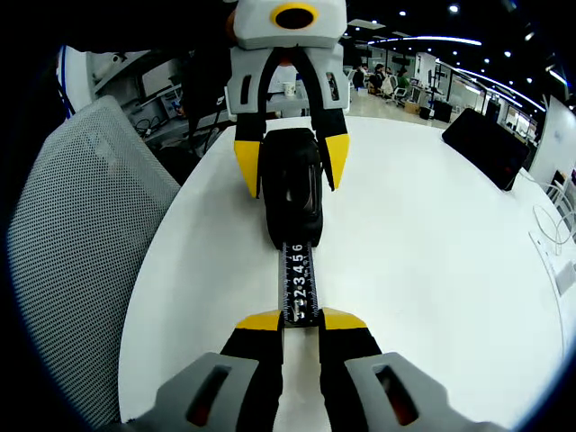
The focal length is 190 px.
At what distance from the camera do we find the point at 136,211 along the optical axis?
18.5 centimetres

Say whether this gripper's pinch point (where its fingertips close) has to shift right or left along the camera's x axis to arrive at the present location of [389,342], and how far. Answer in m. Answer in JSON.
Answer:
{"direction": "right", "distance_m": 0.061}

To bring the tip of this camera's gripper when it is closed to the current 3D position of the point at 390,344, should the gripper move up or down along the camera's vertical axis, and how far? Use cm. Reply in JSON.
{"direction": "down", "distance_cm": 2.4}

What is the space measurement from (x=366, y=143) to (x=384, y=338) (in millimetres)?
312

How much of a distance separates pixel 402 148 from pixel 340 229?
24.8cm

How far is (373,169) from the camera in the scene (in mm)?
249

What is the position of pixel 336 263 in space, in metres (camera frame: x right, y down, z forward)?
(0.033, 0.034, 0.152)

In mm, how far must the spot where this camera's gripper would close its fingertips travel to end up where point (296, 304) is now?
6

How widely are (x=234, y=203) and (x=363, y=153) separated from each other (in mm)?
214

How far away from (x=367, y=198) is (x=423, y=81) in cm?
528.8

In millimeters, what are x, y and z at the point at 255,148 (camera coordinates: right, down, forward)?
(-31, -56, 136)

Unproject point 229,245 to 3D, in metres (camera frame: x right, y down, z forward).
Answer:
(-0.063, 0.023, 0.172)

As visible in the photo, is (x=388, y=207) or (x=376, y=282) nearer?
(x=376, y=282)

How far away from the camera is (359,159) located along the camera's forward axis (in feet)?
0.88

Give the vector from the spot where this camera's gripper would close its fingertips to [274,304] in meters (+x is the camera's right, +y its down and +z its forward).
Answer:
(-0.020, 0.000, 0.005)

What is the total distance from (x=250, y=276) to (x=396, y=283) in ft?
0.39

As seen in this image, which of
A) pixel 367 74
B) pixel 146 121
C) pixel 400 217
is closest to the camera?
pixel 400 217

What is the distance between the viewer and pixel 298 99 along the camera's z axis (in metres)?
0.83

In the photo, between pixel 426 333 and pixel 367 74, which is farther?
pixel 367 74

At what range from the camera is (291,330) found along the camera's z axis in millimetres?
117

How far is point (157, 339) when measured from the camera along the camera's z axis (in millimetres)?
103

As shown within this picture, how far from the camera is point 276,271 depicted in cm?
15.0

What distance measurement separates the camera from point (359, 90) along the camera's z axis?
3.65 m

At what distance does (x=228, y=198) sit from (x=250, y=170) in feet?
0.30

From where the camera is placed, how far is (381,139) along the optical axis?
331mm

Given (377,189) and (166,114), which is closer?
(377,189)

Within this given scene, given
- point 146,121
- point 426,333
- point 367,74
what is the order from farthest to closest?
1. point 367,74
2. point 146,121
3. point 426,333
